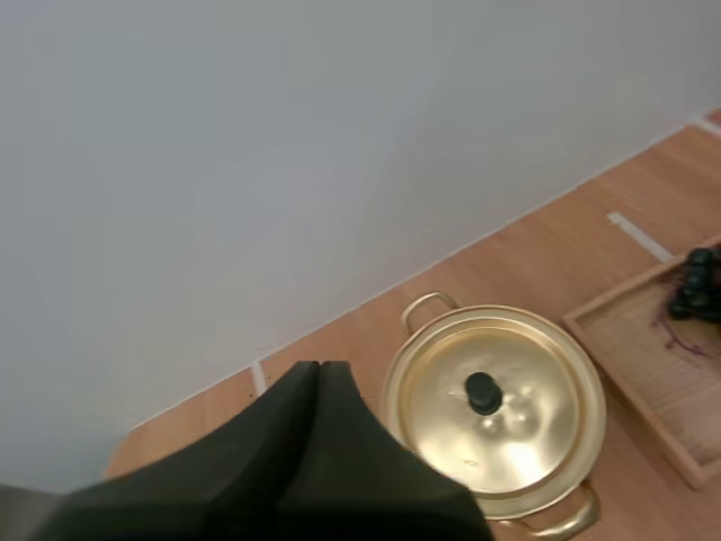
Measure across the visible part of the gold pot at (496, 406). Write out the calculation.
True span ≈ 16.6 cm
Opposite edges: (385, 387), (601, 441)
Span in the image = √((601 - 385)² + (441 - 387)²) = 223 px
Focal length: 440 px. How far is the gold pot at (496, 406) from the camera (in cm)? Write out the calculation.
Depth = focal length × true span / span in the image = 440 × 16.6 / 223 = 32.8 cm
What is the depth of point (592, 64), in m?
0.418
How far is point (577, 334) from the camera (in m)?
0.401
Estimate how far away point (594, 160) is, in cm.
51.2
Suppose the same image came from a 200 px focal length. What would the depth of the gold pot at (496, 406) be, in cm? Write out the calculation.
Depth = focal length × true span / span in the image = 200 × 16.6 / 223 = 14.9 cm
